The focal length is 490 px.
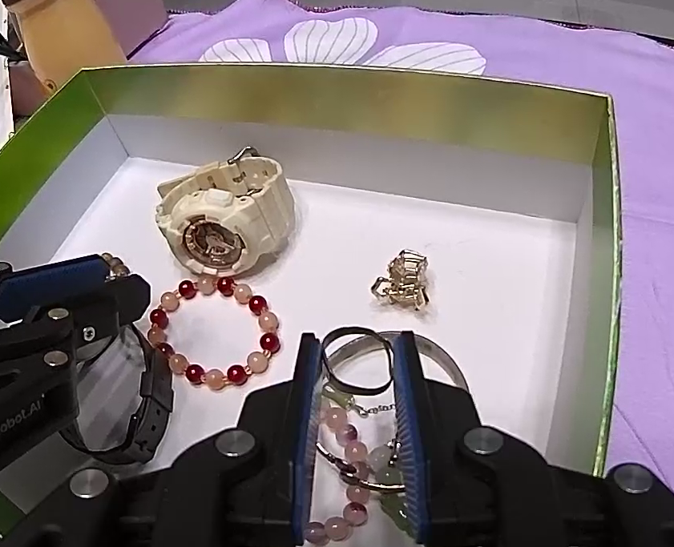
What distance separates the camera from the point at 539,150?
181 mm

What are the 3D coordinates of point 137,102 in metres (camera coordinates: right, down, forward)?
(-0.113, -0.093, 0.248)

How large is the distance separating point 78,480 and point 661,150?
28.9 centimetres

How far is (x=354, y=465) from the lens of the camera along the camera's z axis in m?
0.161

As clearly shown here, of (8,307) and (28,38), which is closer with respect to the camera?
(8,307)

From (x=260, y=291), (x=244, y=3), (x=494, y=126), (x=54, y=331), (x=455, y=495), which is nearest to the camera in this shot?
(x=455, y=495)

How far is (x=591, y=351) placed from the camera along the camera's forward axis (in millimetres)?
121

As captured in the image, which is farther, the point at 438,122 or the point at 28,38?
the point at 28,38

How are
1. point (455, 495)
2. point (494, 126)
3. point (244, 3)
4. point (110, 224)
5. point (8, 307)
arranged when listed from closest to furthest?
point (455, 495), point (8, 307), point (494, 126), point (110, 224), point (244, 3)

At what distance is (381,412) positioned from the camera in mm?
176

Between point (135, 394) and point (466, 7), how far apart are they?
4.465ft

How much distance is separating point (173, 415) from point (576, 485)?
161mm

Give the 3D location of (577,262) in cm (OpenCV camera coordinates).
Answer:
(9.9, -0.3, 18.7)

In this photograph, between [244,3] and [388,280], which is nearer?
[388,280]

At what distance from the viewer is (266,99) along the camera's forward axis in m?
0.214

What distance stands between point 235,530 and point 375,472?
101 mm

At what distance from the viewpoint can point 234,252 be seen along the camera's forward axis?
0.215m

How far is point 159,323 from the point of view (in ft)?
0.702

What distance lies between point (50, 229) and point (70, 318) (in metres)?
0.144

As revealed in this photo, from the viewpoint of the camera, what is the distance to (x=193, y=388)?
7.72 inches

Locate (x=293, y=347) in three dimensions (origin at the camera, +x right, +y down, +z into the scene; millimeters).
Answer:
(-18, 30, 200)

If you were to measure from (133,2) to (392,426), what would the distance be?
41.9 centimetres

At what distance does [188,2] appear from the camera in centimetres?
160.4
